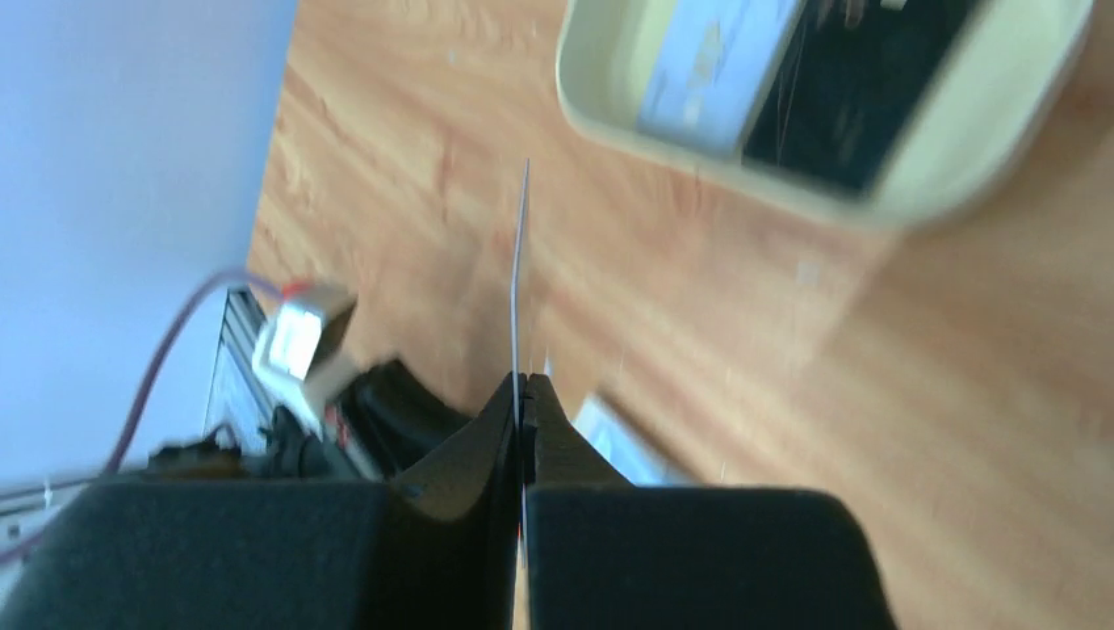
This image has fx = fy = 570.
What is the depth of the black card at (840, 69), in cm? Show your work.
Physical span ≈ 5.5 cm
Edges: (788, 47), (917, 103)
Apparent span = √((917 - 788)² + (103 - 47)²) = 141 px
Distance = focal length × physical span / apparent span = 570 × 5.5 / 141 = 22.2 cm
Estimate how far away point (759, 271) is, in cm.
25.0
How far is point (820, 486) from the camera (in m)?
0.235
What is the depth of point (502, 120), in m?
0.365
